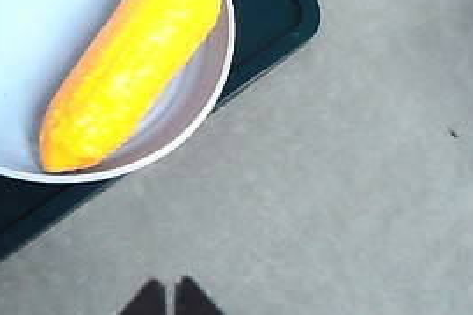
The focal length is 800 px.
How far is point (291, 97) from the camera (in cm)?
46.5
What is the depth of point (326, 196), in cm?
44.4
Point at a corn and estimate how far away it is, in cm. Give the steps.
Pixel: (164, 18)
Edge pixels: (90, 44), (159, 96)
Size in pixels = √((159 - 90)² + (96 - 44)²) = 86 px
True size ≈ 4.2 cm
Distance from the camera = focal length × true size / size in pixels = 800 × 4.2 / 86 = 39.1 cm
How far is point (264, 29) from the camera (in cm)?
47.5
